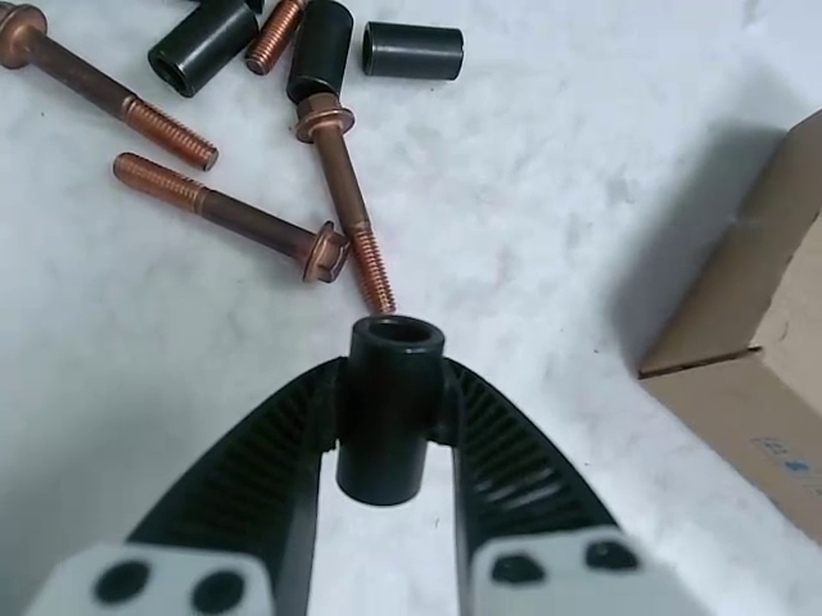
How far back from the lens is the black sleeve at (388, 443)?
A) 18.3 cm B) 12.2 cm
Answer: B
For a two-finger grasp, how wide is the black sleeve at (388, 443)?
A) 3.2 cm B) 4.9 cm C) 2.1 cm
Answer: C
